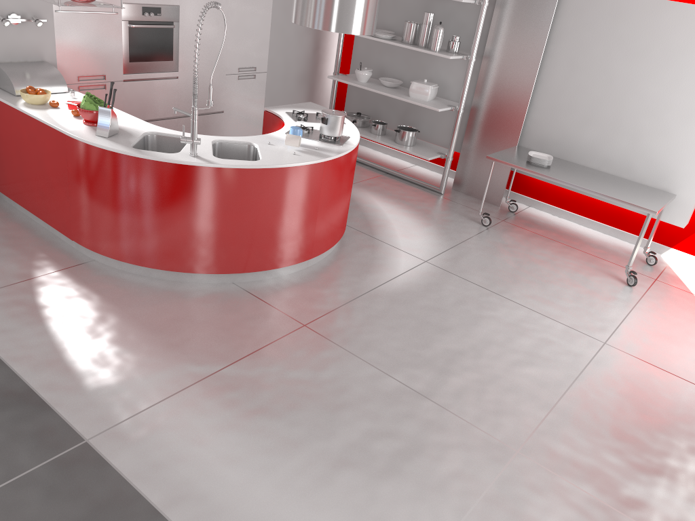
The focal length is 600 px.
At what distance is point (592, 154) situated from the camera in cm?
577

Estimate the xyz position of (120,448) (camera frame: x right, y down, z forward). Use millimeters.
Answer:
(-1042, 864, 2762)

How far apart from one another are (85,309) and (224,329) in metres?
0.86

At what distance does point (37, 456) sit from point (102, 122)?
2168 mm

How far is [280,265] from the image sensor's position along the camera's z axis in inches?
170

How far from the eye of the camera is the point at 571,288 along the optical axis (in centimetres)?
493

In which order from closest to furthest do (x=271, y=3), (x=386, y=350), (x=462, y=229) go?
(x=386, y=350) < (x=462, y=229) < (x=271, y=3)

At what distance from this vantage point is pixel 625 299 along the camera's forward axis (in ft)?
16.1

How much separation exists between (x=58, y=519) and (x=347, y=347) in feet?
6.01

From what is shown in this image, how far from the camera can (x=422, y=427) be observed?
125 inches

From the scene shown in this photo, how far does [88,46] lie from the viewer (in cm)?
503

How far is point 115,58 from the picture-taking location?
5254 millimetres

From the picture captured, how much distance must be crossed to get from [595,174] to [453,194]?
5.03 ft

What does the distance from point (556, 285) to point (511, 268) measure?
1.28ft

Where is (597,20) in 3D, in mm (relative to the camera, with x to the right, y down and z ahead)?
(2253, -2167, 5421)

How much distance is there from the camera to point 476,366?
375 cm

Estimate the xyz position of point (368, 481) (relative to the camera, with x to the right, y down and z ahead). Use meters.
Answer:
(0.10, 1.03, 2.80)

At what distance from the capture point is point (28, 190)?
4.47 m

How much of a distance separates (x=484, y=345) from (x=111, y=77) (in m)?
3.92

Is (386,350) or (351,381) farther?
(386,350)

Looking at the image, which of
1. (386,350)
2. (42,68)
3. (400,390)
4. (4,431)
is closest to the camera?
(4,431)

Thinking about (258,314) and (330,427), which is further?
(258,314)
